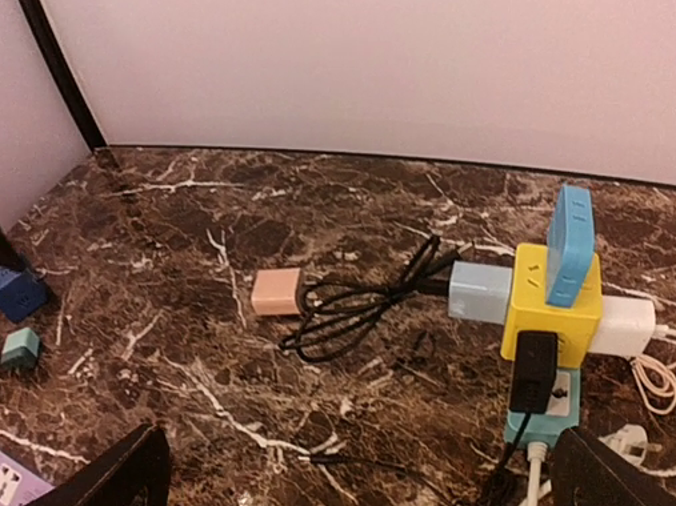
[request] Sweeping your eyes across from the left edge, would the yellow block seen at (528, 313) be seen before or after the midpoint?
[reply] after
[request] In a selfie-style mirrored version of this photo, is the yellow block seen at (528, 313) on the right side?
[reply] no
